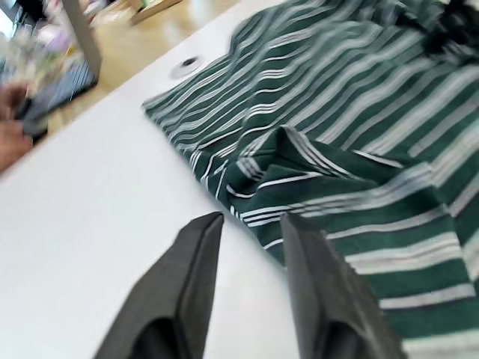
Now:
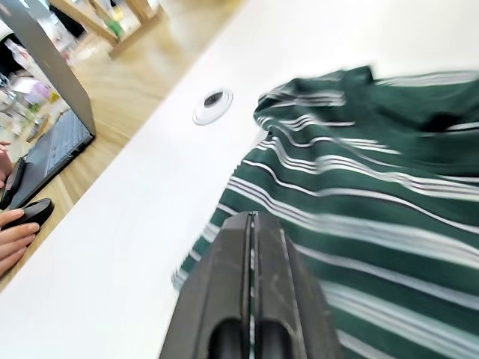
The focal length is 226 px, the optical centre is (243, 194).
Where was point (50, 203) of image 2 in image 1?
[47, 127]
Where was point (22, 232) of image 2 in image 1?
[19, 142]
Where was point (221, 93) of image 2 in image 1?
[195, 59]
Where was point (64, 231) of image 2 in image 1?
[54, 145]
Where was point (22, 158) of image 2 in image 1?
[30, 96]
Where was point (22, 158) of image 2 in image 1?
[31, 96]
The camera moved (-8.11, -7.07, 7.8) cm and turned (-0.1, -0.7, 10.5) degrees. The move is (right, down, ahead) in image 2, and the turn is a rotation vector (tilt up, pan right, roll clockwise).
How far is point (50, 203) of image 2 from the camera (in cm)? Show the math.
In image 1: (47, 127)
Lens distortion: small
Without the rotation = (47, 127) rotated by (0.1, 0.7, -10.5) degrees = (43, 164)
Shift in y = 164 − 203 = -39 px
Pixels from centre = 164 − 194 = -30 px
Depth = (focal length × move down − pixels from centre × move ahead) ÷ shift = (226 × (-7.07) − (-30) × 7.8) ÷ (-39) = (-1597.82 − (-234)) ÷ (-39) = -1363.82 ÷ (-39) = 35.0 cm
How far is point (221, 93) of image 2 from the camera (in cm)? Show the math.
In image 1: (195, 59)
Lens distortion: small
Without the rotation = (195, 59) rotated by (0.1, 0.7, -10.5) degrees = (174, 70)
Shift in x = 174 − 221 = -47 px
Pixels from centre = 174 − 243 = -69 px
Depth = (focal length × move right − pixels from centre × move ahead) ÷ shift = (226 × (-8.11) − (-69) × 7.8) ÷ (-47) = (-1832.86 − (-538.2)) ÷ (-47) = -1294.66 ÷ (-47) = 27.5 cm
